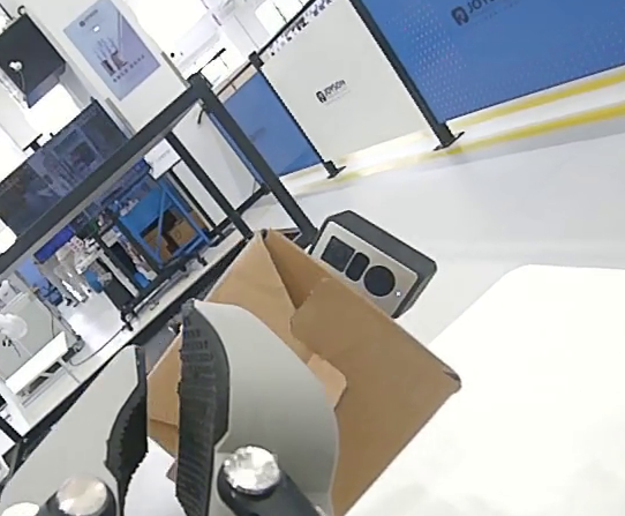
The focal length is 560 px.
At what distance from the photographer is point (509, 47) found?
2.899 metres

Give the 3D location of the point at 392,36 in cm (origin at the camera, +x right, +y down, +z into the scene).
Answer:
(38.9, -113.7, 325.6)

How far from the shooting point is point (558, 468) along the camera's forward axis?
533mm

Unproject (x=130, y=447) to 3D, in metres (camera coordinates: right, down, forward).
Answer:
(-0.034, 0.036, 0.097)

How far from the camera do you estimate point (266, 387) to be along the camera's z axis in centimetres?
9.5

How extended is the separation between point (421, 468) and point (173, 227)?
384.1 centimetres

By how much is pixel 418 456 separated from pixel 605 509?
19.8cm

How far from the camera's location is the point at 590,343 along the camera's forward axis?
25.39 inches

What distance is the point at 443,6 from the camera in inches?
116.37

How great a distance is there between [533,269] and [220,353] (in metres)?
0.779

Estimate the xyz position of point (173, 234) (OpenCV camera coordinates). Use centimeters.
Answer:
(-108.9, -12.5, 424.4)

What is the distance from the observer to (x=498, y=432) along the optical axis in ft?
1.989

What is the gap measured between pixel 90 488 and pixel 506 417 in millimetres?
601

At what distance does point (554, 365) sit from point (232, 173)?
13.602ft

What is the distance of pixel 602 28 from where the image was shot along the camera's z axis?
8.513 ft

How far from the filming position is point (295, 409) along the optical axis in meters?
0.095

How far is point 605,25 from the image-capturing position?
8.467 feet
